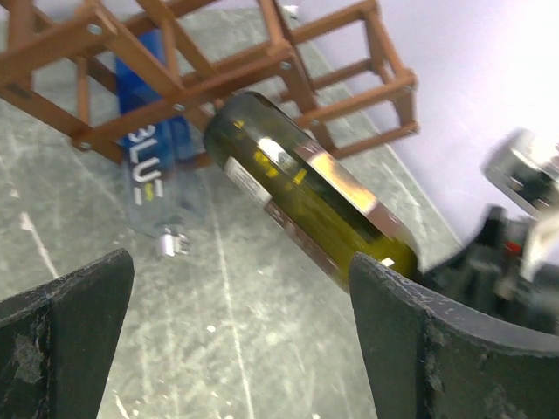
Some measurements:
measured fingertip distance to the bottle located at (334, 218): 6.2 in
